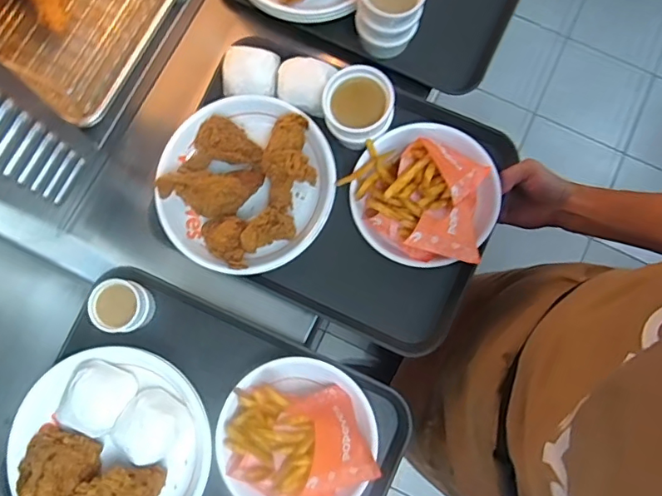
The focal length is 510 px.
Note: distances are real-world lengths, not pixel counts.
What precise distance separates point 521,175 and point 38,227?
614 millimetres

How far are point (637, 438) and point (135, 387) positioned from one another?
0.496 meters

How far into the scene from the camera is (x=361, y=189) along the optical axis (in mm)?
600

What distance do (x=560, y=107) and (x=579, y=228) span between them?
3.755 ft

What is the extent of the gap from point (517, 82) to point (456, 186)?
119.6 centimetres

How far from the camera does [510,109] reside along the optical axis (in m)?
1.581

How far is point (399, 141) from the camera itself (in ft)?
2.018

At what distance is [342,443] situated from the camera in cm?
52.5

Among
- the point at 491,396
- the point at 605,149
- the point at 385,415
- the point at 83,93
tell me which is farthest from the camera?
the point at 605,149

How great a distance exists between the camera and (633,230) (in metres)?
0.558

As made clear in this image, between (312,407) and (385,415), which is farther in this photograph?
(385,415)

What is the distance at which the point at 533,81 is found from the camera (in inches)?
62.65

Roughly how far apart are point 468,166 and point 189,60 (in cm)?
53.0

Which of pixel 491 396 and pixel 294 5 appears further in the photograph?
pixel 294 5

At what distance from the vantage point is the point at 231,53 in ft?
2.110

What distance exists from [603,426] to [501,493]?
0.792 feet

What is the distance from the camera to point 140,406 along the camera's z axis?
0.541m

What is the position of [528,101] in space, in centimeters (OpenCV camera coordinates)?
(60.9, -45.3, 158.2)

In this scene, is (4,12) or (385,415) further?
(4,12)

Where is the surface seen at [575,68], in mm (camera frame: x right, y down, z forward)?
(773, -566, 1620)

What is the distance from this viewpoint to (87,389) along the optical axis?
0.553 meters

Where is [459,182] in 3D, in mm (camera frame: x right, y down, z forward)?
(143, -73, 572)

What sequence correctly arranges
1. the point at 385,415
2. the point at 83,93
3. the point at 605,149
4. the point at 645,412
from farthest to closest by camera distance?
the point at 605,149 → the point at 83,93 → the point at 385,415 → the point at 645,412
